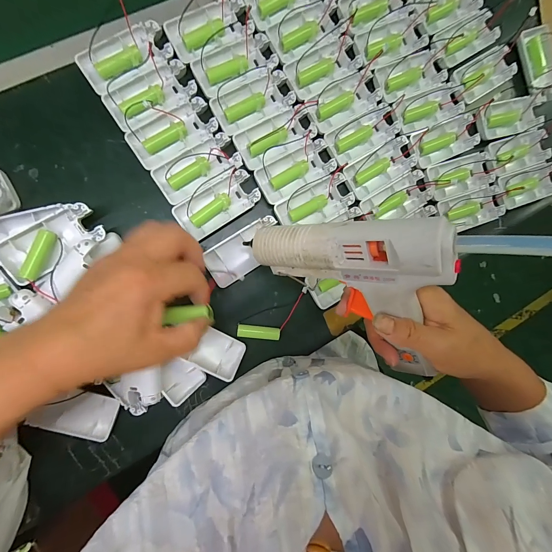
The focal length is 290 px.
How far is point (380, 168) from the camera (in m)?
0.35
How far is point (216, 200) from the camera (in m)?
0.32
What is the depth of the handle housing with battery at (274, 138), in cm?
33.7
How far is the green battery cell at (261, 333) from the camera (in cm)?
33.6
